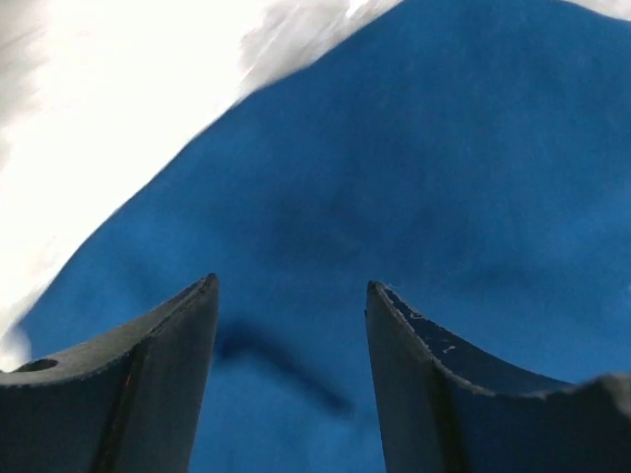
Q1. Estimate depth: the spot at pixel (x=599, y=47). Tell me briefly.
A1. Around 0.175 meters.

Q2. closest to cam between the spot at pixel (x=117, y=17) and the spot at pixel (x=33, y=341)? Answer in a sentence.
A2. I'd say the spot at pixel (x=117, y=17).

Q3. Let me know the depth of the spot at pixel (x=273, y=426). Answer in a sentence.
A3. I'd say 0.234 meters.

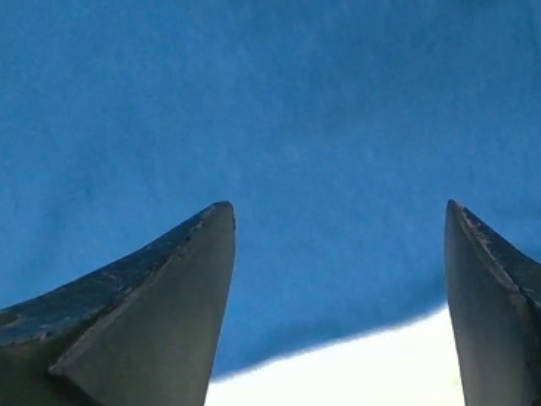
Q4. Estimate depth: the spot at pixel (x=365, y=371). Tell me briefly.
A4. Around 0.313 meters.

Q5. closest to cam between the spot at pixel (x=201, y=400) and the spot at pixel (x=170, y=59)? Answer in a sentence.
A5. I'd say the spot at pixel (x=201, y=400).

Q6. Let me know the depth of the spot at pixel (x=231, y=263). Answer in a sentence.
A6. I'd say 0.153 meters.

